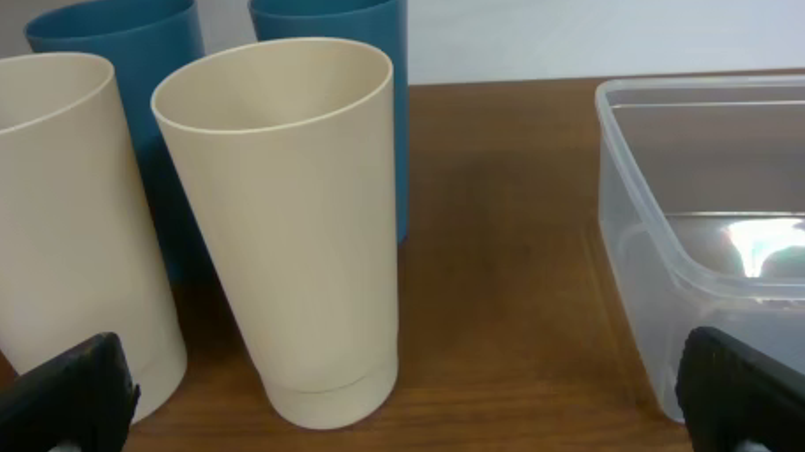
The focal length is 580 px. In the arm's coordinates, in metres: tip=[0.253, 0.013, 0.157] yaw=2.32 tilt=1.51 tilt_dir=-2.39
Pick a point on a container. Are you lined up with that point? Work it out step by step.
Container: pixel (788, 195)
Spot straight below the gripper: below the image
Error right in the image ≈ 0.244 m
Error up in the image ≈ 0.250 m
Image right, in the arm's axes = (cos(yaw), sin(yaw)) = (cos(2.32), sin(2.32)) = (-0.681, 0.732)
Image up, in the arm's axes = (-sin(yaw), cos(yaw)) = (-0.732, -0.681)
Move = error right × image right + error up × image up = 0.244 × (-0.681, 0.732) + 0.250 × (-0.732, -0.681) = (-0.349, 0.008) m
New position = tip + move = (0.253, 0.013) + (-0.349, 0.008) = (-0.096, 0.021) m
Length of the move = √((-0.349)² + 0.008²) = 0.349 m
Lined up (within 0.02 m)? 0.349 ≥ 0.02, so no
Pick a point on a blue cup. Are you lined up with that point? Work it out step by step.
Blue cup: pixel (152, 39)
Spot straight below the gripper: below the image
Error right in the image ≈ -0.131 m
Error up in the image ≈ 0.213 m
Image right, in the arm's axes = (cos(yaw), sin(yaw)) = (cos(2.32), sin(2.32)) = (-0.681, 0.732)
Image up, in the arm's axes = (-sin(yaw), cos(yaw)) = (-0.732, -0.681)
Move = error right × image right + error up × image up = -0.131 × (-0.681, 0.732) + 0.213 × (-0.732, -0.681) = (-0.067, -0.241) m
New position = tip + move = (0.253, 0.013) + (-0.067, -0.241) = (0.186, -0.228) m
Length of the move = √((-0.067)² + (-0.241)²) = 0.250 m
Lined up (within 0.02 m)? 0.250 ≥ 0.02, so no
